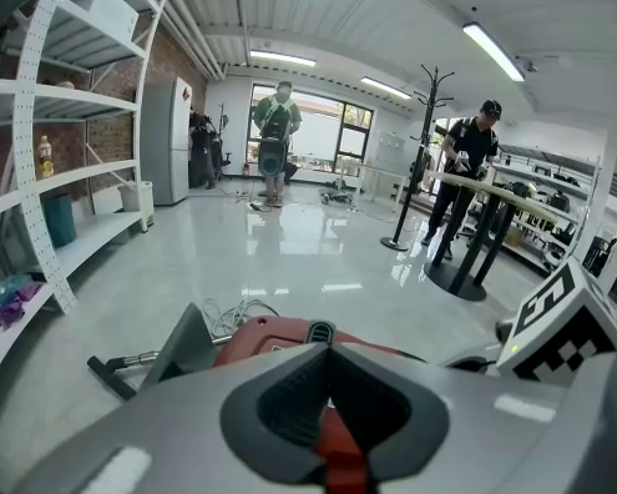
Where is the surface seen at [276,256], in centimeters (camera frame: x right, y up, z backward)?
(-22.2, -6.3, -128.3)

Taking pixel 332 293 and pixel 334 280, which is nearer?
pixel 332 293

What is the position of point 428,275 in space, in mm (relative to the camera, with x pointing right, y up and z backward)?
(900, -209, -1241)

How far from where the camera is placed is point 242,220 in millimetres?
1878

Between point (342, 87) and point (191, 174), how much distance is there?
3.88 metres

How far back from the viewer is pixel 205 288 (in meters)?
0.89

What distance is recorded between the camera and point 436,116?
3.75m

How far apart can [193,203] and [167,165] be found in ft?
1.89

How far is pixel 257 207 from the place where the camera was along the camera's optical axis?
2.32m

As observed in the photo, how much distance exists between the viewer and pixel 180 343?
0.722 feet

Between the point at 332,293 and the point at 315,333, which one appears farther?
the point at 332,293

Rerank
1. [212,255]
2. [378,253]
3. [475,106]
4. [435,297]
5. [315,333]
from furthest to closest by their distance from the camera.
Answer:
1. [475,106]
2. [378,253]
3. [212,255]
4. [435,297]
5. [315,333]

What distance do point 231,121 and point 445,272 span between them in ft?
16.78

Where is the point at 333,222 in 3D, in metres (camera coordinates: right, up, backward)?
(0.285, 0.284, -2.149)

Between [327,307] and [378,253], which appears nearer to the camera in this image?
[327,307]

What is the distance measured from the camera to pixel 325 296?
948mm

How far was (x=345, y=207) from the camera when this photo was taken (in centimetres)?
302.5

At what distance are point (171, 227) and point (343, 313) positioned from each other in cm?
162.5

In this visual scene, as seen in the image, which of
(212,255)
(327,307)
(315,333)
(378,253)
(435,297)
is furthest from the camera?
(378,253)

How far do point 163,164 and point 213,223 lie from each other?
1.07m

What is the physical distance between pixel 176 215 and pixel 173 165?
2.079 ft

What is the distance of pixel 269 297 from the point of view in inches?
35.18

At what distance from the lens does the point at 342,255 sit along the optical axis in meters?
1.41
